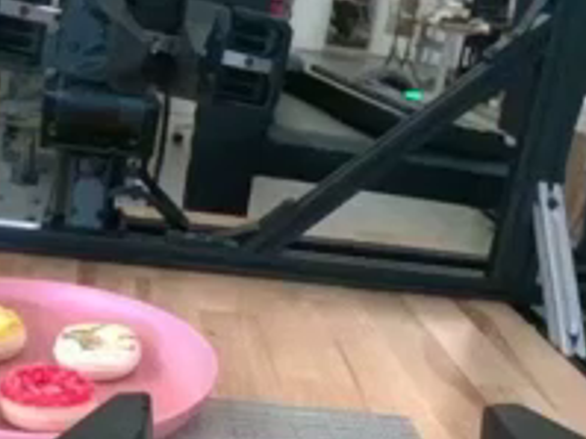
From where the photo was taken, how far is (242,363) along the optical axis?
614mm

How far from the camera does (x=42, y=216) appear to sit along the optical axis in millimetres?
742

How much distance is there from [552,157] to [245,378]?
34.9cm

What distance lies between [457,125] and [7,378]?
50.5 centimetres

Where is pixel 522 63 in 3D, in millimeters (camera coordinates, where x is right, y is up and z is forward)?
(183, 124, 785)

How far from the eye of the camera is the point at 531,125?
79.2 centimetres

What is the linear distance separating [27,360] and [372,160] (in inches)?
13.95

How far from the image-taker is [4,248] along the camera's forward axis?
732 millimetres

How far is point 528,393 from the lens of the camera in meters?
0.648

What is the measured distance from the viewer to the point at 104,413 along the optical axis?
0.100 metres

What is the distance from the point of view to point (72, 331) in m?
0.545

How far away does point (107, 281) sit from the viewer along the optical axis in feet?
2.335

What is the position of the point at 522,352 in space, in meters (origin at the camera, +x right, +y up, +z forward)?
(0.170, -0.099, 0.715)

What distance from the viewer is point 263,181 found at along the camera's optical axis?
882mm

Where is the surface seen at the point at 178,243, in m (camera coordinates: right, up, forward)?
(-0.094, -0.020, 0.766)
